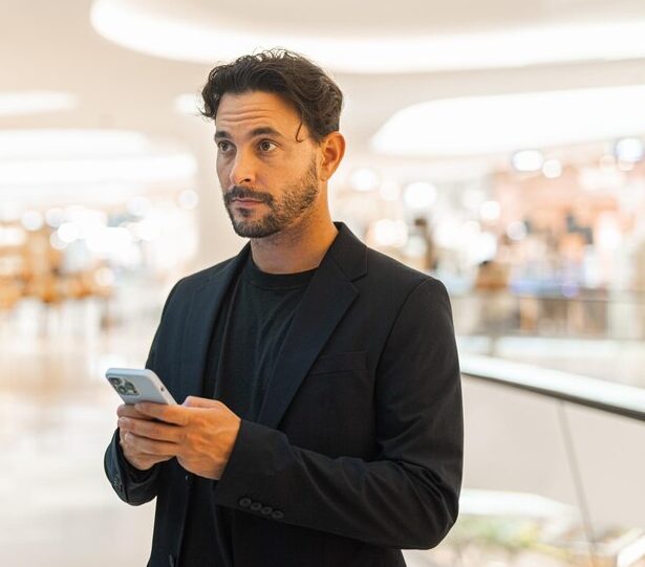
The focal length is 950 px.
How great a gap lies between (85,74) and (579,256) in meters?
12.7

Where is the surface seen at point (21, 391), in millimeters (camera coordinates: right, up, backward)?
(-3872, -1390, -12242)

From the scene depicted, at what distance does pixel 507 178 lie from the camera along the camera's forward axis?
883 inches

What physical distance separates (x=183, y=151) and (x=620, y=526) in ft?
51.5

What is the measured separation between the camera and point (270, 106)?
1.71m

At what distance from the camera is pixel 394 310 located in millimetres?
1689

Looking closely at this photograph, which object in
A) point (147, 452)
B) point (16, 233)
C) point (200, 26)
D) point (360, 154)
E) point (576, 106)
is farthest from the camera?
point (16, 233)

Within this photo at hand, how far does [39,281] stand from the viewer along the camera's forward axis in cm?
2533

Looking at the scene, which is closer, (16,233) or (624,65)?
(624,65)

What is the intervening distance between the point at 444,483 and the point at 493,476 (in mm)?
5919

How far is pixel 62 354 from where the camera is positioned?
16469mm

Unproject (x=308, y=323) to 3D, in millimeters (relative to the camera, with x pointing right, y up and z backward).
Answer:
(-24, -71, -1688)

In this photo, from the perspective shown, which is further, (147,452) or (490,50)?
(490,50)

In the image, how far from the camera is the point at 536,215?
863 inches

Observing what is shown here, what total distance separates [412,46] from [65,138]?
9548mm

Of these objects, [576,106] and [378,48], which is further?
[576,106]

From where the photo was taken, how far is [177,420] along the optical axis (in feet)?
4.86

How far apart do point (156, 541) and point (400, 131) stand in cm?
1651

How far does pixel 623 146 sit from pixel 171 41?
937cm

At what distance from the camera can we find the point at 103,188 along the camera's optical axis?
27812 mm

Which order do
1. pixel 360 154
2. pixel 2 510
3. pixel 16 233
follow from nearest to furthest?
pixel 2 510
pixel 360 154
pixel 16 233

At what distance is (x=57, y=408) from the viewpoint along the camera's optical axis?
10891mm

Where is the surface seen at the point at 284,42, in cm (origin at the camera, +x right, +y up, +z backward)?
(-42, 267, -1055)
